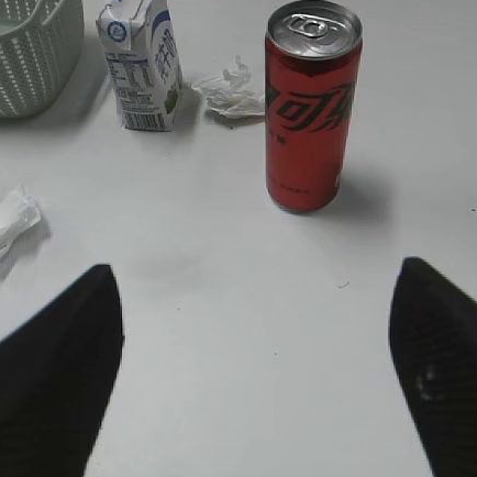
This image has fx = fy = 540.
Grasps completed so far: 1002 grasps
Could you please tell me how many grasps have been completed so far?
1002 grasps
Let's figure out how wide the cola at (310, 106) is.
54 mm
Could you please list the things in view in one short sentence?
There is a drink can, a small carton, crumpled tissues, part of a basket and two dark gripper fingers on or above a table.
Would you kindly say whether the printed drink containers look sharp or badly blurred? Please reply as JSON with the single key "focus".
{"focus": "sharp"}
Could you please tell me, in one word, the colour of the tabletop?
White
